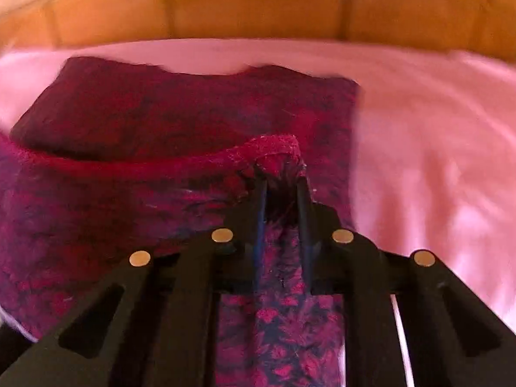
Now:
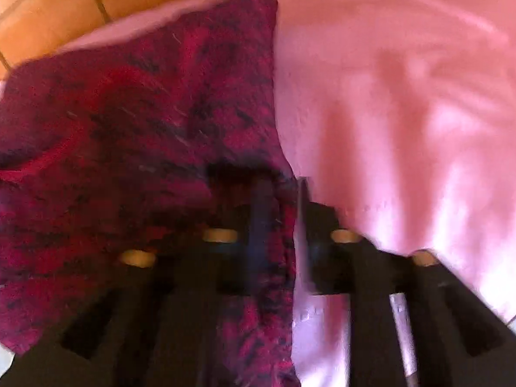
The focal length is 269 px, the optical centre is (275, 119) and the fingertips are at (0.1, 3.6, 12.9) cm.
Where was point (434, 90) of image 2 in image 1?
[460, 192]
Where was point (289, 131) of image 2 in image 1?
[357, 207]
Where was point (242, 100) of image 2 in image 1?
[332, 179]
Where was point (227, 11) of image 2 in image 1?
[325, 91]
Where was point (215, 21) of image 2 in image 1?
[318, 101]
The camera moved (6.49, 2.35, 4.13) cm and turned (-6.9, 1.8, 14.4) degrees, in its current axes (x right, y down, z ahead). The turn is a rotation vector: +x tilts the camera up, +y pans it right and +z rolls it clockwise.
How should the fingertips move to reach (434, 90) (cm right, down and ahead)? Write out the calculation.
In image 1: (460, 192)
Lens distortion: too large to triangulate
Depth by eye ~ 19.4 cm
Right of the camera ~ 13.1 cm
Down from the camera ~ -2.4 cm
Offset = (right, down, depth) - fingertips = (13.1, -2.4, 19.4) - (0.1, 3.6, 12.9) = (13.0, -6.0, 6.5) cm
If I closed now, would that point be between the fingertips? no
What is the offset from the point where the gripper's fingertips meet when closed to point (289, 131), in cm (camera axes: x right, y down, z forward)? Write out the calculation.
In image 1: (357, 207)
Lens distortion: too large to triangulate
Depth by eye ~ 18.5 cm
Right of the camera = (x - centre x) * depth / focal length = (289 - 275) * 18.5 / 269 = 1.0 cm
Down from the camera = (y - centre y) * depth / focal length = (131 - 119) * 18.5 / 269 = 0.8 cm
Offset = (right, down, depth) - fingertips = (1.0, 0.8, 18.5) - (0.1, 3.6, 12.9) = (0.9, -2.8, 5.6) cm
If I closed now, would that point be between the fingertips? no
